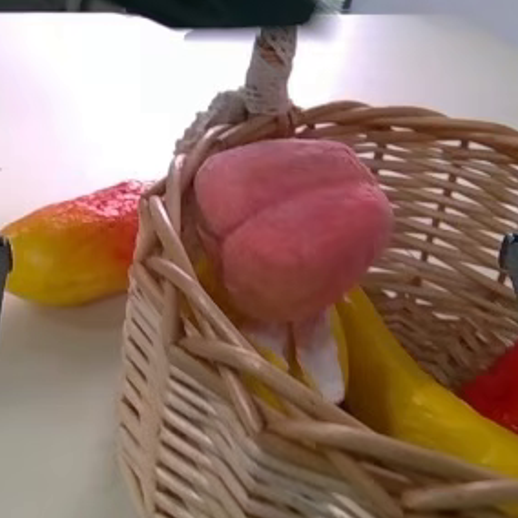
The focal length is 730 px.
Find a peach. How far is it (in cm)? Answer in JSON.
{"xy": [289, 227], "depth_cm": 23.3}
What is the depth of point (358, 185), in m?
0.25
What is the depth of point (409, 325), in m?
0.34
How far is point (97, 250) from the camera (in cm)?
31.6
